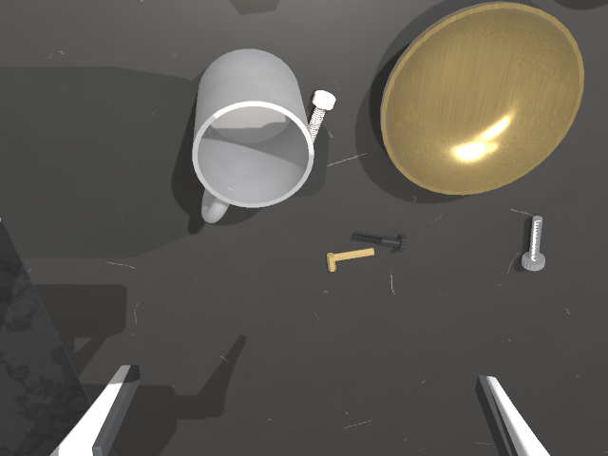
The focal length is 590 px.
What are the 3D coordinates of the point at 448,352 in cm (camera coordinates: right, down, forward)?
(14.6, 12.6, 59.1)

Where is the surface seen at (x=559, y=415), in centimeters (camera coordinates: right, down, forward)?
(29.4, 21.6, 67.8)

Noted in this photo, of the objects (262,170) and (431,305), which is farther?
(431,305)

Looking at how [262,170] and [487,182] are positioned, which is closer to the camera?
[262,170]

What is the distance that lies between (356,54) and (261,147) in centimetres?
9.1

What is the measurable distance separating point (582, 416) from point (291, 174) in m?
0.523

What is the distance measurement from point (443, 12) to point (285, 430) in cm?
45.6

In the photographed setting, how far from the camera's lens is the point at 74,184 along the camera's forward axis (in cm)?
43.2

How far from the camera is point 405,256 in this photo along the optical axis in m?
0.508

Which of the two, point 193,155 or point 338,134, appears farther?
point 338,134

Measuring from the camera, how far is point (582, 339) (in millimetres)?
601

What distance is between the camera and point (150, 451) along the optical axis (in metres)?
0.635

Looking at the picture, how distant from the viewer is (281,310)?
1.740 feet

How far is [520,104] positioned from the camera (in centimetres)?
42.4

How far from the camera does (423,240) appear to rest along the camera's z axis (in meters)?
0.500

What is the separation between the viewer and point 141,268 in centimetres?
48.5

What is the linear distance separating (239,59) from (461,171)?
0.182m
